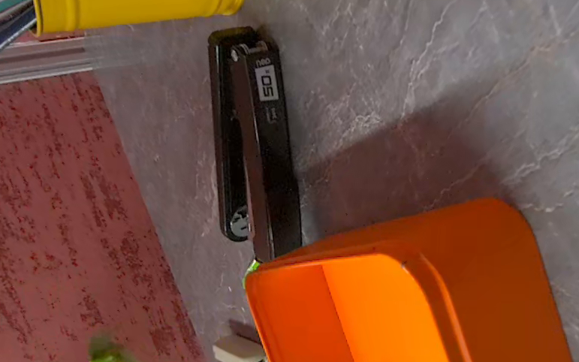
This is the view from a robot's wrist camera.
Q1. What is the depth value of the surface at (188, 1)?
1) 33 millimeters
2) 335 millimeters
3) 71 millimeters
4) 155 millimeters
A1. 2) 335 millimeters

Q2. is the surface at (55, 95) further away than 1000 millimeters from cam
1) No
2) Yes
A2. 1) No

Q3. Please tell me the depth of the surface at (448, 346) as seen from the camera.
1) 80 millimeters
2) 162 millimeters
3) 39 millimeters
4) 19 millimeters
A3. 2) 162 millimeters

